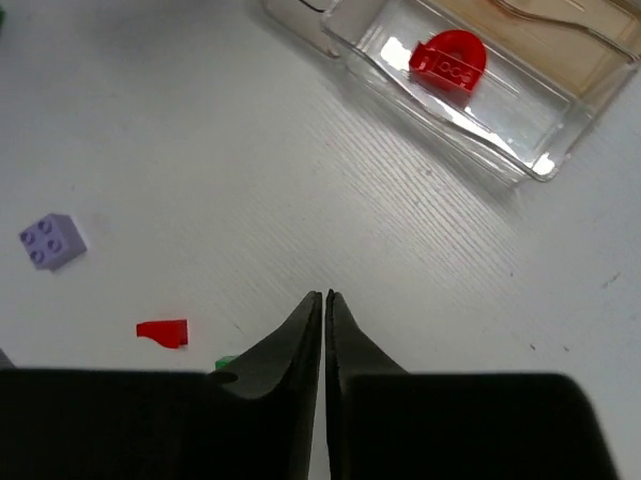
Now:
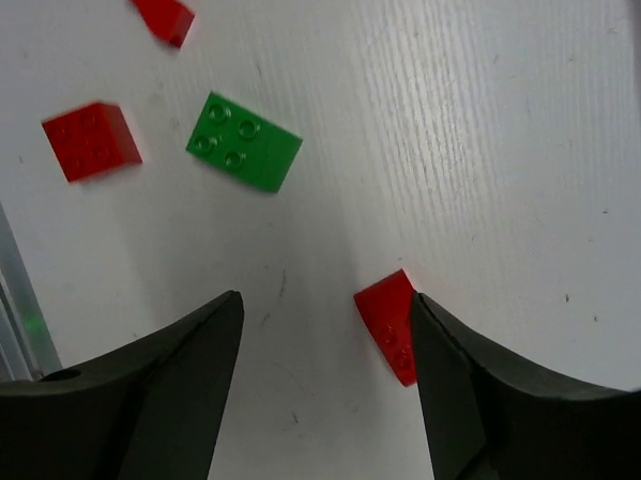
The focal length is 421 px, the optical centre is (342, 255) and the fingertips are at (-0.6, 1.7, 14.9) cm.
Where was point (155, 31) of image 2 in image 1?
[167, 345]
